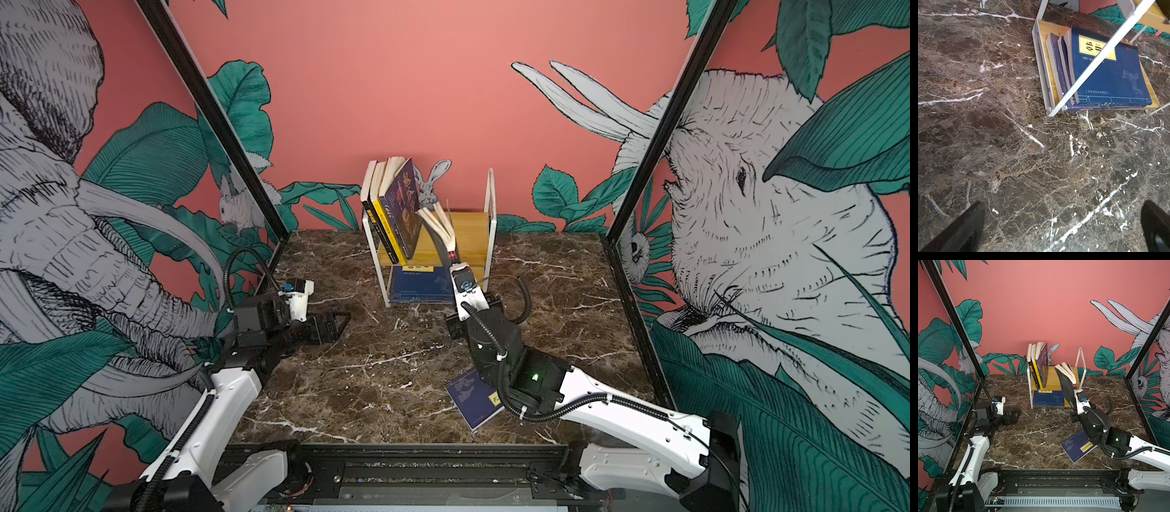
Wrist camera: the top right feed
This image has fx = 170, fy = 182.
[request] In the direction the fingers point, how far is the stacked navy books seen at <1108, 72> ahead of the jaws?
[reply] Roughly 257 millimetres
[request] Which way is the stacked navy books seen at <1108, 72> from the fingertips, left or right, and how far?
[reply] 94 millimetres right
